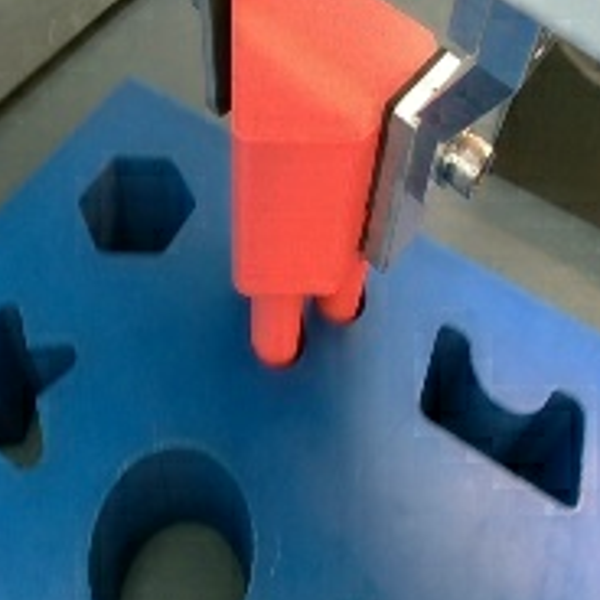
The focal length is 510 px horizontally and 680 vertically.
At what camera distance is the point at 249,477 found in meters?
0.147

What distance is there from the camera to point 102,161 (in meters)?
0.197

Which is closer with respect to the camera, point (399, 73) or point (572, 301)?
point (399, 73)

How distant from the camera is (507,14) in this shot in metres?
0.089

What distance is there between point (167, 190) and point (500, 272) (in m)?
0.167

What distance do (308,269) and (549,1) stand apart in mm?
76

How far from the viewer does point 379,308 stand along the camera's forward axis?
18.0 cm

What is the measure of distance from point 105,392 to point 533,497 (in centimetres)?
12.9

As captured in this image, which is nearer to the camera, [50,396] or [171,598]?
[50,396]

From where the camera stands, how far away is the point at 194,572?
180 millimetres

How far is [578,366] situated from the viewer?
179mm

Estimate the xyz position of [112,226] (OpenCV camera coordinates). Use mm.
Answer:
(-79, -23, 210)

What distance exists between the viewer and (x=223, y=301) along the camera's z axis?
0.569ft

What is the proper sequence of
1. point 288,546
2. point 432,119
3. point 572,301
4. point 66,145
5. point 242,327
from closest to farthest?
1. point 432,119
2. point 288,546
3. point 242,327
4. point 66,145
5. point 572,301

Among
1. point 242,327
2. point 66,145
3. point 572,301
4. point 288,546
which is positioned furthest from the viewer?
point 572,301

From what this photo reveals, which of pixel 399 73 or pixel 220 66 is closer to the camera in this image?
pixel 399 73

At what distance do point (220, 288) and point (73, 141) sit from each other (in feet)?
0.269

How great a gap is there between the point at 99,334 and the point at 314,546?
0.083m

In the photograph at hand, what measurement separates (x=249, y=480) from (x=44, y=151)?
0.201m

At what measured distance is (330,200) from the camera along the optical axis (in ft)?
0.387

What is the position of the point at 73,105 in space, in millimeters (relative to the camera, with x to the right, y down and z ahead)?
(-134, -86, 289)

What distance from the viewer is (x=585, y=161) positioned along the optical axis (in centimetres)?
27.5

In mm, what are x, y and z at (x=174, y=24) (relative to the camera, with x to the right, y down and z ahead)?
(-87, -143, 340)
